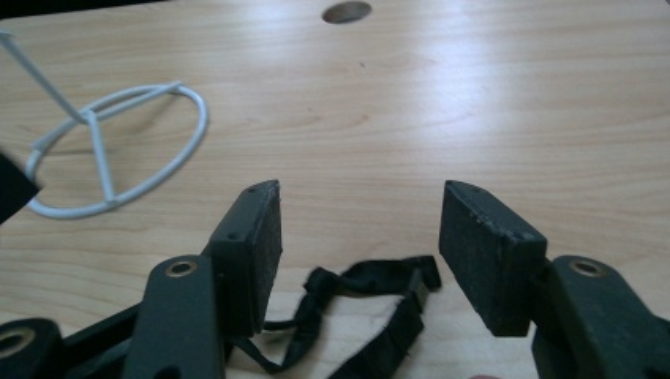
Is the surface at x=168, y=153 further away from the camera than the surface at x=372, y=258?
Yes
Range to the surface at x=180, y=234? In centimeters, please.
19.1 cm
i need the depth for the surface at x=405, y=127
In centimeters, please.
21.6 cm
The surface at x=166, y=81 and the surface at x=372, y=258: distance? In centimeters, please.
25.5 cm
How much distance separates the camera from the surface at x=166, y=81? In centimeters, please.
30.5 cm
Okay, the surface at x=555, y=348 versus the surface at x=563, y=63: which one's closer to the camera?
The surface at x=555, y=348
